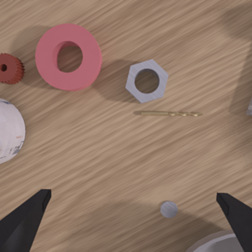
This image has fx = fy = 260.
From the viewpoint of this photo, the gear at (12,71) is 26.6cm away.
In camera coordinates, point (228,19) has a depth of 27.4cm.
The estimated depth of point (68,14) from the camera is 28.0cm.
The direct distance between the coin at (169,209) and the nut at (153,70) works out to 14.8cm.
